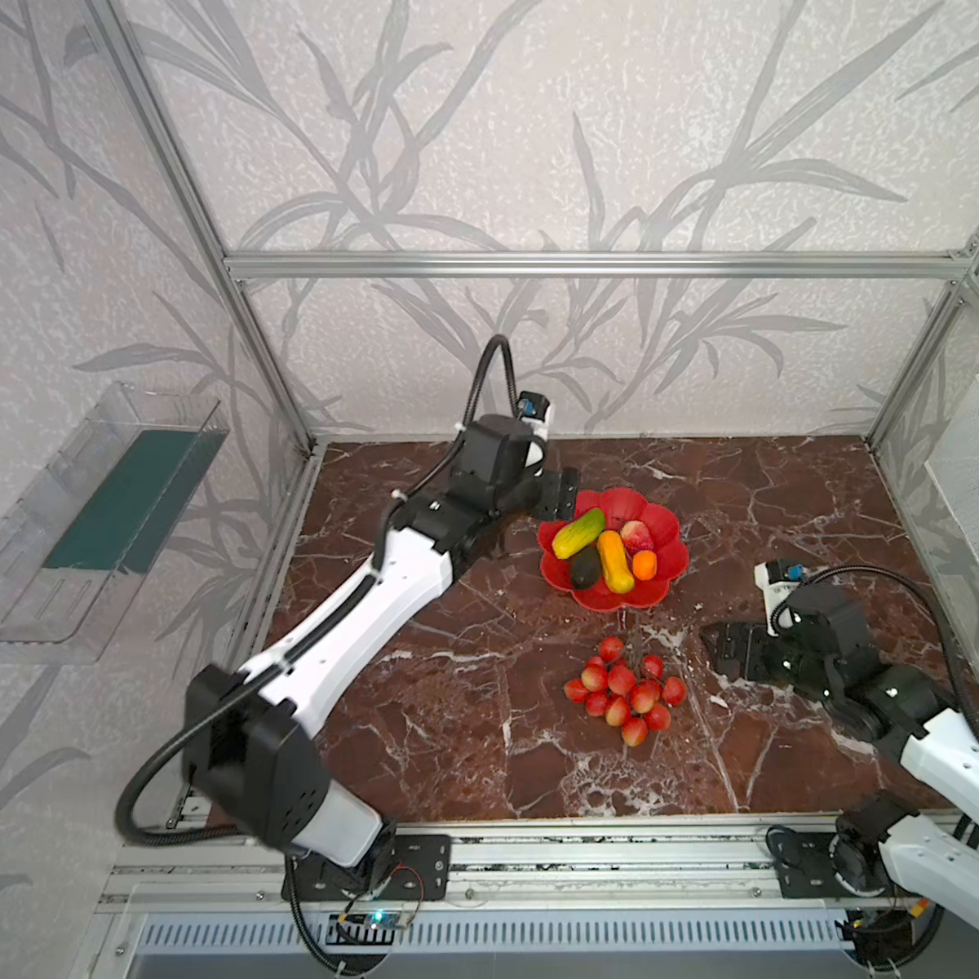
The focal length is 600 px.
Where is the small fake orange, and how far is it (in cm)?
(644, 564), 99.8 cm
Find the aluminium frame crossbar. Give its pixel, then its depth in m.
(860, 263), 0.987 m
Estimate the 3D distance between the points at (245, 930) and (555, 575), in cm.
60.3
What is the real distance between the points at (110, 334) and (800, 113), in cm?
95.5
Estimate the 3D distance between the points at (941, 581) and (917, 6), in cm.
86.8
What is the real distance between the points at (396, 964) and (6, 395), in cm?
75.2
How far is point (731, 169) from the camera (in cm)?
87.8
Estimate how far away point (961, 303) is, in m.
1.00
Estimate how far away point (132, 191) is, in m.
0.79
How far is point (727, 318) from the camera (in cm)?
107.5
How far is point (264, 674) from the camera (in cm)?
43.8
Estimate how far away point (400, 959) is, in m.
0.70
